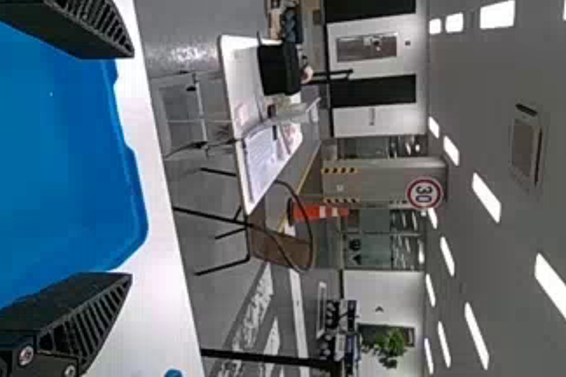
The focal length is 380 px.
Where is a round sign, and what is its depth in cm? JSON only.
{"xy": [423, 189], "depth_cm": 487.2}
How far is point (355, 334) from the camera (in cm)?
798.8
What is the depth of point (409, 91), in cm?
913.3
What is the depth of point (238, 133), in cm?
122.2
